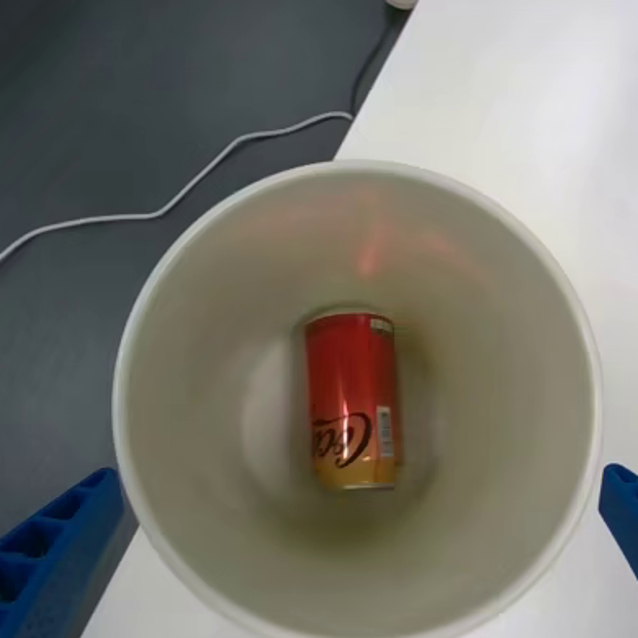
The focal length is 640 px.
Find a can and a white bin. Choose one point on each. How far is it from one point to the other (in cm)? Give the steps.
Can: at (352, 399), depth ≈ 42.6 cm
White bin: at (154, 463), depth ≈ 27.5 cm
Difference across the image ≈ 8.2 cm
Depth difference = 42.6 - 27.5 = 15.1 cm
Straight-line distance = sqrt(difference across the image^2 + depth difference^2) = sqrt(8.2^2 + 15.1^2) = 17.2 cm
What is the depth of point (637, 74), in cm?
61.6
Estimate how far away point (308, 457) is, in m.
0.46
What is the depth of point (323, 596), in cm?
29.9
